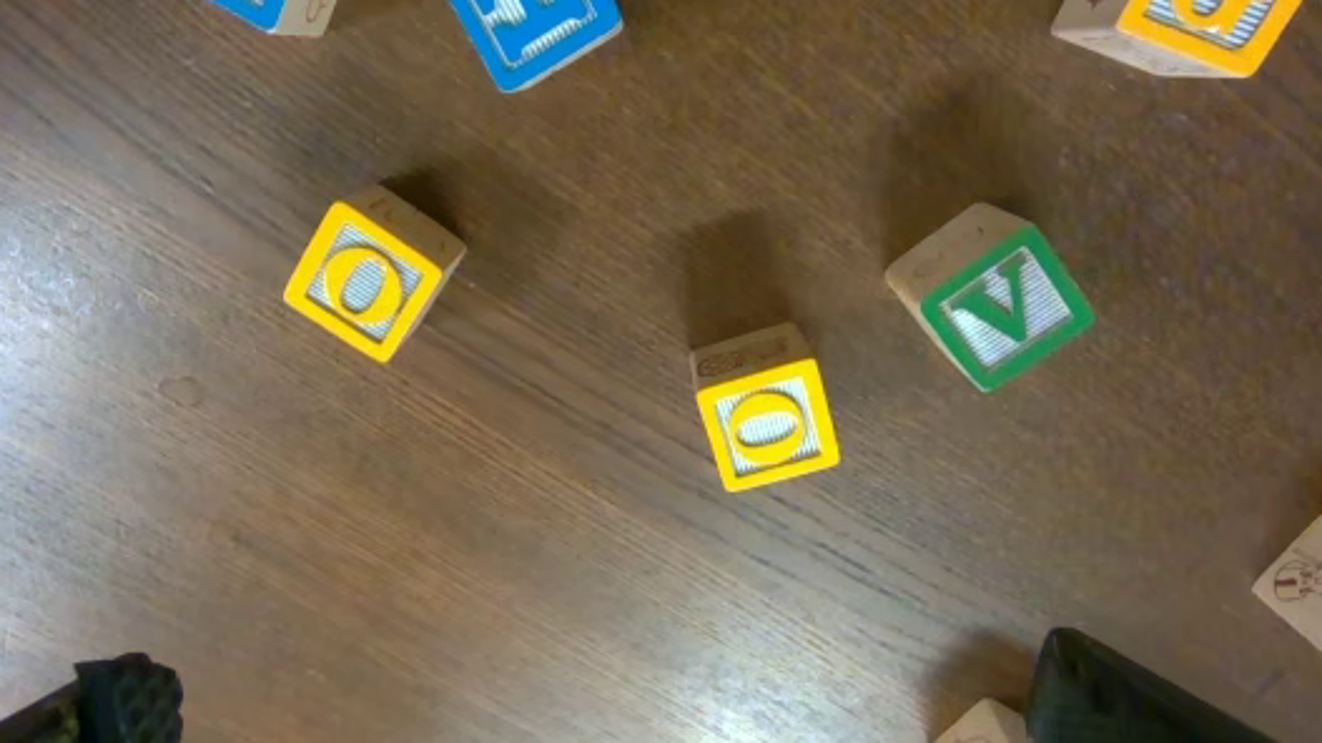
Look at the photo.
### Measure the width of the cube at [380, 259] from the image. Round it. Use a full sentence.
Width-wise, the cube at [380, 259] comes in at 0.03 m.

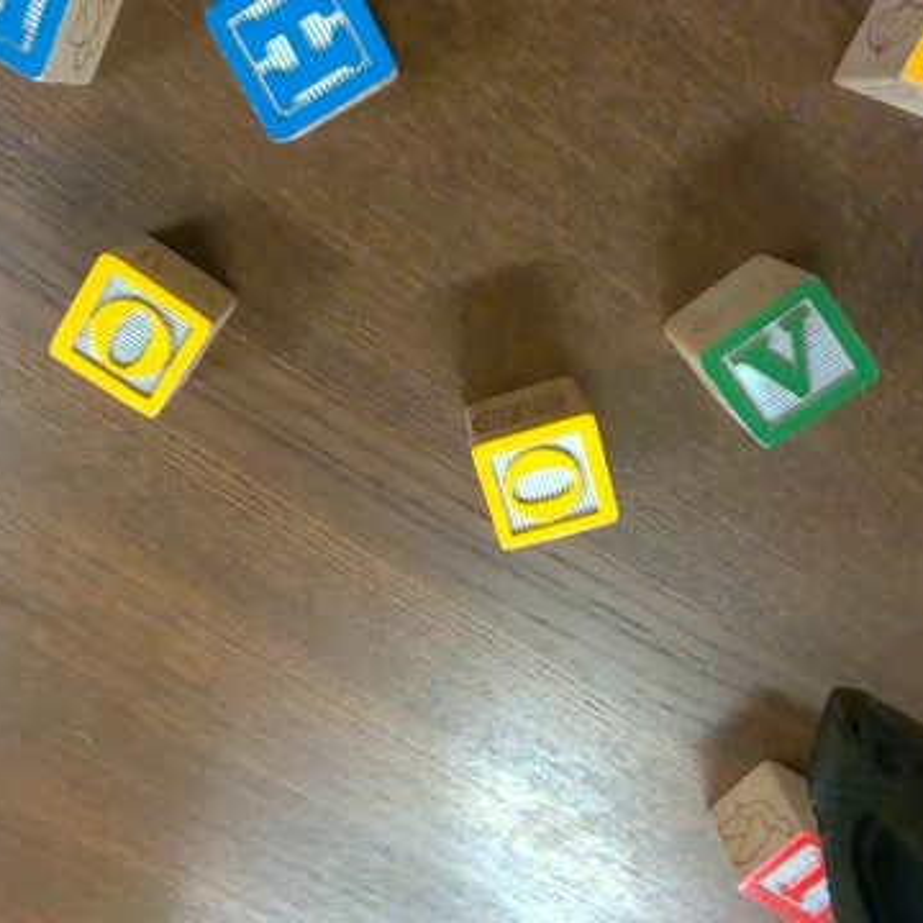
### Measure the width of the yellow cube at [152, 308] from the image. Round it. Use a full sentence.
Width-wise, the yellow cube at [152, 308] comes in at 0.03 m.

